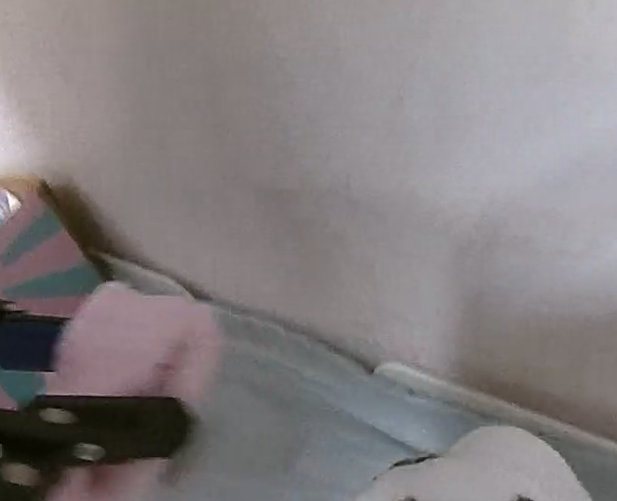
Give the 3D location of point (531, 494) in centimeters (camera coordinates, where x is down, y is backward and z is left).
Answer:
(4.6, -9.6, -4.2)

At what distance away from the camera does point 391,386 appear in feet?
0.689

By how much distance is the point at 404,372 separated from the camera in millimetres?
211

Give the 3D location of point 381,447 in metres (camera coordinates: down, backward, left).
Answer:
(0.070, -0.194, -0.025)

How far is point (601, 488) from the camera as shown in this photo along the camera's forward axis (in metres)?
0.151

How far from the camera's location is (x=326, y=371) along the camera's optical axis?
22.7 centimetres

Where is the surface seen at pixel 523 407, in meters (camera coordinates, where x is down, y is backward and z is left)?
(0.054, -0.184, -0.074)

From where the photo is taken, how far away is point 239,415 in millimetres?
231

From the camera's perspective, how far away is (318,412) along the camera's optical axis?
8.52 inches

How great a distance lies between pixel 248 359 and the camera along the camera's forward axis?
0.250m

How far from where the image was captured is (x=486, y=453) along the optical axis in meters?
0.107

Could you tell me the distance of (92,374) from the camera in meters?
0.197
